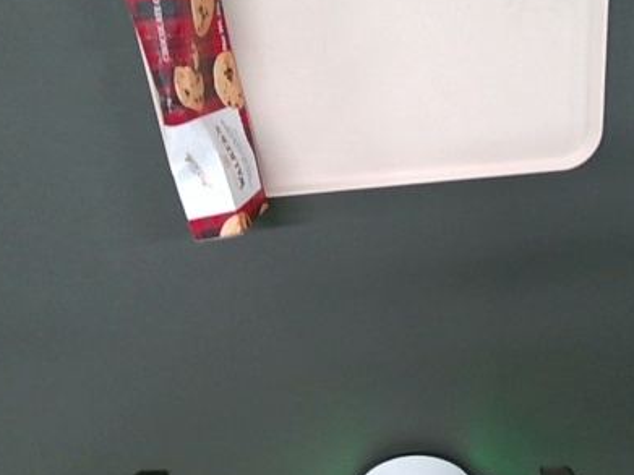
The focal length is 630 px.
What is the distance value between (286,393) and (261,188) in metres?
0.234

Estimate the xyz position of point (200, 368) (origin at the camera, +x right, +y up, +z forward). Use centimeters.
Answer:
(-12.0, -13.8, 66.9)

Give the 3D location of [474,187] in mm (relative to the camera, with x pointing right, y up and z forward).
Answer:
(143, 46, 561)

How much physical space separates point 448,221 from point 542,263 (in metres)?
0.102

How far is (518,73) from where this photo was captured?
1.702 ft

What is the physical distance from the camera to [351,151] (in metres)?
0.561

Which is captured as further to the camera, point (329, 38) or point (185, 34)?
point (329, 38)

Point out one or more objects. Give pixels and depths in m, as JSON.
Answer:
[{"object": "tray", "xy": [425, 18], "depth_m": 0.512}, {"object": "cookie box", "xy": [190, 51], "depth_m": 0.474}]

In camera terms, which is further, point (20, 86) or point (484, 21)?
point (20, 86)

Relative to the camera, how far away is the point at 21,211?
619 mm

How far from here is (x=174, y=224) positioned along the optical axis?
1.993 ft

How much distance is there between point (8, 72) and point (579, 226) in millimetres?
516

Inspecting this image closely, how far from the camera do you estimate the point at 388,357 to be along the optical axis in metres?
0.640

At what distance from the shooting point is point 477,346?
2.047 ft

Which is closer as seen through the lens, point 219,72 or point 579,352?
point 219,72

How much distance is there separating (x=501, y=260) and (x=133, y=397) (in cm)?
41.4

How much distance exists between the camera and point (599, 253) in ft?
1.874

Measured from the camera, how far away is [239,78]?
544mm
